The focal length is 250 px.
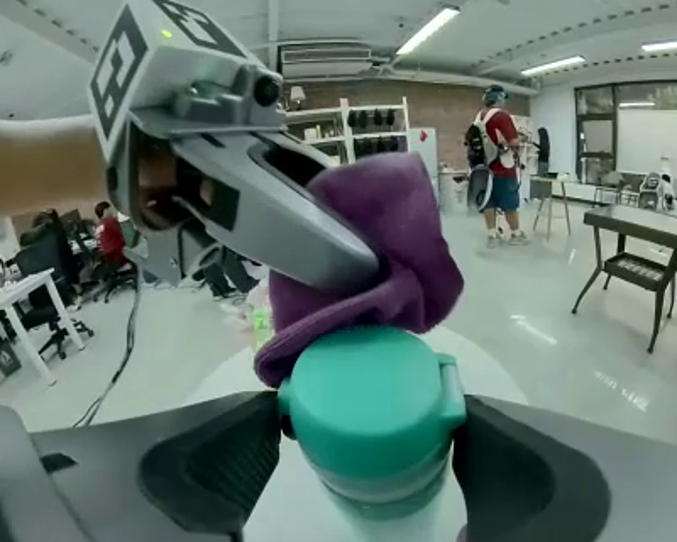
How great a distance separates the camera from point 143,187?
111 mm

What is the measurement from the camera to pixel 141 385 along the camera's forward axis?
4.739ft

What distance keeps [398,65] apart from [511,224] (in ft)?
11.306

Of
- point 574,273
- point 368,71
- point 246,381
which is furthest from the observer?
point 368,71

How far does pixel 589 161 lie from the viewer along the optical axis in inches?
145.00

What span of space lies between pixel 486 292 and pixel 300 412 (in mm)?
2023

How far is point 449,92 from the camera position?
410.1 centimetres

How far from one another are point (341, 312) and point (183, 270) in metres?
0.122

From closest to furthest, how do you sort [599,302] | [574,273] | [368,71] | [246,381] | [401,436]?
1. [401,436]
2. [246,381]
3. [599,302]
4. [574,273]
5. [368,71]

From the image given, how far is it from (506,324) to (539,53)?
4502 millimetres

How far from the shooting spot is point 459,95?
4143mm

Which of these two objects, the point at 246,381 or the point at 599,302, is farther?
the point at 599,302

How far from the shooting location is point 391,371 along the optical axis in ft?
0.252

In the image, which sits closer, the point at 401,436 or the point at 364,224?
the point at 401,436

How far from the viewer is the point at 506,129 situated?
76.26 inches

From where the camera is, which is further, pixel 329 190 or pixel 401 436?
pixel 329 190

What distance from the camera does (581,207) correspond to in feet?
11.841

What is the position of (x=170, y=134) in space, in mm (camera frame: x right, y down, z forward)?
(-71, -56, 92)

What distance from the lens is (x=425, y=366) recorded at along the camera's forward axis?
7.7 cm

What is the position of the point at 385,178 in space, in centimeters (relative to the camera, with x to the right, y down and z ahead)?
(2.0, -4.1, 10.8)

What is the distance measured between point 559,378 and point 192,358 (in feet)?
7.223

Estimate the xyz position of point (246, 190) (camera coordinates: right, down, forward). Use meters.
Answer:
(-0.036, -0.031, 0.096)

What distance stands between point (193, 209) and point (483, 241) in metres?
3.211
